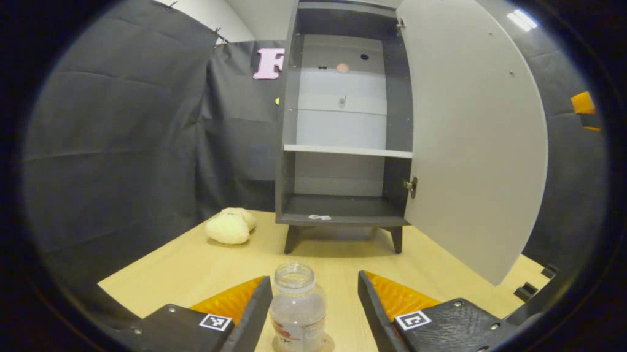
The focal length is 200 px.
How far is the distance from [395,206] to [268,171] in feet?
2.52

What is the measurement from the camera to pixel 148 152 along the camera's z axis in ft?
2.26

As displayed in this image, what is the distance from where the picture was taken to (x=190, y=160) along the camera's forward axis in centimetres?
98.2

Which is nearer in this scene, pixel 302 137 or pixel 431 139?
pixel 431 139

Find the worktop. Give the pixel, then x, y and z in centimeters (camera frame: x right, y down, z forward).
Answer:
(192, 270), at (-29.8, 26.8, 36.8)

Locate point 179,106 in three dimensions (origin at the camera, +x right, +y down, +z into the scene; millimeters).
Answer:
(-754, -446, 853)

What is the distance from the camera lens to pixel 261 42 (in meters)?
1.12

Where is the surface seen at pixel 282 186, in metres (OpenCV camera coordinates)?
(-0.077, 0.031, 0.485)

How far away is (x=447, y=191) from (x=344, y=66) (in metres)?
0.65

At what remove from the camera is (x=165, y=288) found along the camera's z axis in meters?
0.27

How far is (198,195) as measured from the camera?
3.434 feet

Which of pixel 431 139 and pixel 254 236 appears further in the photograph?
pixel 254 236

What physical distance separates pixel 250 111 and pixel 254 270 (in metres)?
0.99

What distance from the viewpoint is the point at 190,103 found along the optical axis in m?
0.94

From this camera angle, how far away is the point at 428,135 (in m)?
0.38

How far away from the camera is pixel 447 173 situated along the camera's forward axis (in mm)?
309

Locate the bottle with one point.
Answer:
[298, 308]

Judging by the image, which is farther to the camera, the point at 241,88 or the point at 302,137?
the point at 241,88

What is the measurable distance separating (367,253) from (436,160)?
0.36 m
